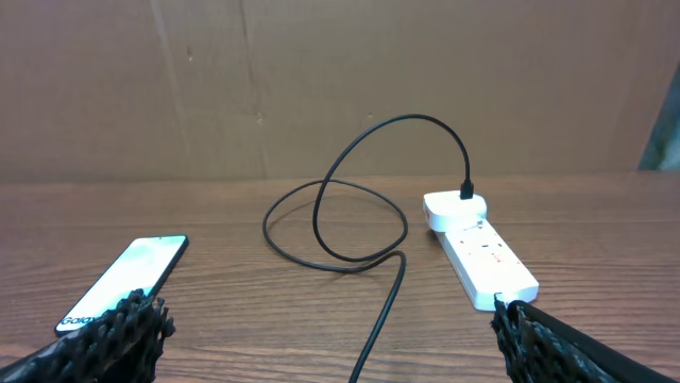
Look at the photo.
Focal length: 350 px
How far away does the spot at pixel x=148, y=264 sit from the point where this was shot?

Its depth is about 40.8 cm.

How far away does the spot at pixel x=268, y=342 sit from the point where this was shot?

Its depth is about 31.0 cm.

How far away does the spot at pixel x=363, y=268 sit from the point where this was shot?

Its depth is about 39.5 cm.

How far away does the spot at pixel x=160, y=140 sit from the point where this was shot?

Its depth is about 63.3 cm.

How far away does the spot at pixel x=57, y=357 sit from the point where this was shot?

Its depth is about 6.1 cm.

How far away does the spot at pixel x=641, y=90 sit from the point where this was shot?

Its depth is about 53.7 cm.

